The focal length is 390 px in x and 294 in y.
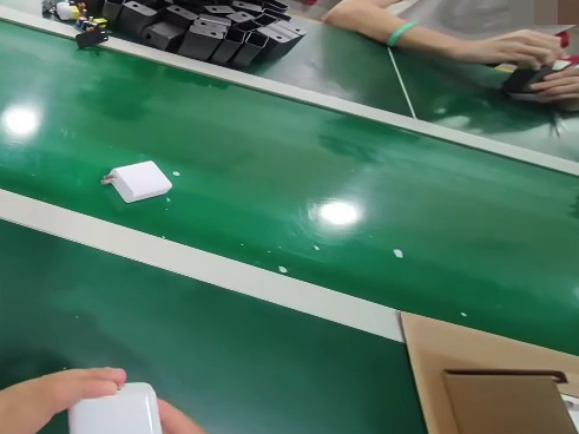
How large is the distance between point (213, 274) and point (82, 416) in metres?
0.231

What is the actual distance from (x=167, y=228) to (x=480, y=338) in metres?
0.324

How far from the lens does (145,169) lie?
1.395 ft

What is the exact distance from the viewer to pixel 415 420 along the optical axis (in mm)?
472

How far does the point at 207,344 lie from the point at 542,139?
874 mm

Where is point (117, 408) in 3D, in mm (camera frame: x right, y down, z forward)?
(-85, 141, 222)

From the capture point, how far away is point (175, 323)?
1.245 ft

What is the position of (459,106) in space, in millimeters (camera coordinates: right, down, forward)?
(319, -314, 1091)

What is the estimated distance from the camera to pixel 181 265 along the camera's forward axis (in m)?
0.411

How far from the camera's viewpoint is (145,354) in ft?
1.158

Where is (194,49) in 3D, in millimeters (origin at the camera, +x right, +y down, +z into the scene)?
(-121, -361, 636)

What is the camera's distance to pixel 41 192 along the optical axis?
37.8cm

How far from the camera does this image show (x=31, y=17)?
1.715 ft

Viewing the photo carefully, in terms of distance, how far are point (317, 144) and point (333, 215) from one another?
6.69 inches

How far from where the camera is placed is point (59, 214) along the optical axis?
0.352 metres

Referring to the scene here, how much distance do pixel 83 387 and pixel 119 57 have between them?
0.630 m

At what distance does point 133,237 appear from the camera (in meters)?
0.398
